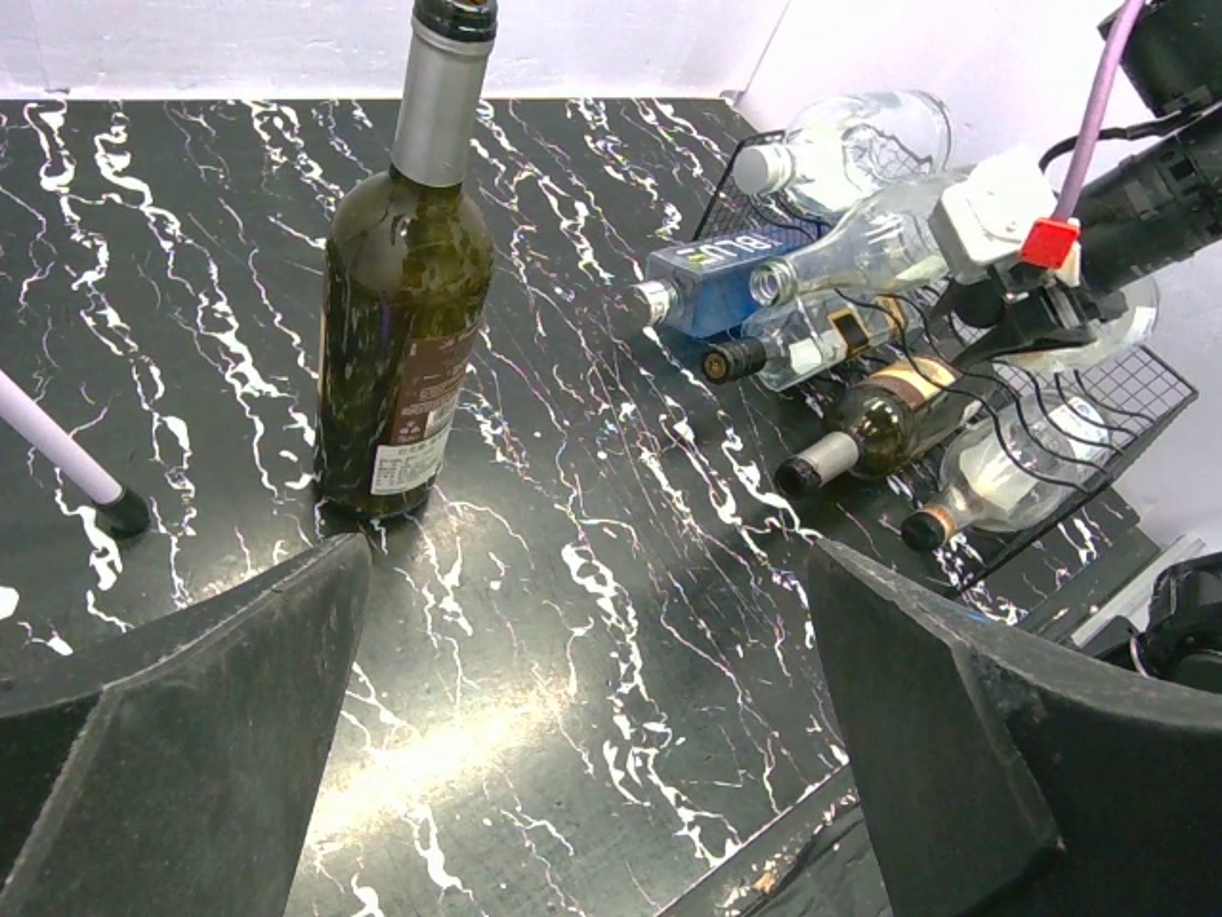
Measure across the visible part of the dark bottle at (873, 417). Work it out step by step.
True size ~ 7.1 cm
Edges: (854, 386), (904, 465)
Size in the image = sqrt((904 - 854)**2 + (465 - 386)**2) = 93 px
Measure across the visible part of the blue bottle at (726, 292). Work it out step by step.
True size ~ 7.4 cm
Edges: (715, 239), (734, 327)
Size in the image = sqrt((734 - 715)**2 + (327 - 239)**2) = 90 px
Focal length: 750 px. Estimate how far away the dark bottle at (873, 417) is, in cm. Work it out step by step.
Depth = focal length * true size / size in the image = 750 * 7.1 / 93 = 57.3 cm
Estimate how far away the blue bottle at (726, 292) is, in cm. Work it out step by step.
Depth = focal length * true size / size in the image = 750 * 7.4 / 90 = 61.7 cm
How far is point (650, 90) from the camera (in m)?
0.921
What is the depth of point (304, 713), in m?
0.116
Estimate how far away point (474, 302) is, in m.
0.339
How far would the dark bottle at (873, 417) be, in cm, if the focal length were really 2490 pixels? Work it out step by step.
Depth = focal length * true size / size in the image = 2490 * 7.1 / 93 = 190.1 cm
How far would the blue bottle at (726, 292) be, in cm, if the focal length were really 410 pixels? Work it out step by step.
Depth = focal length * true size / size in the image = 410 * 7.4 / 90 = 33.7 cm
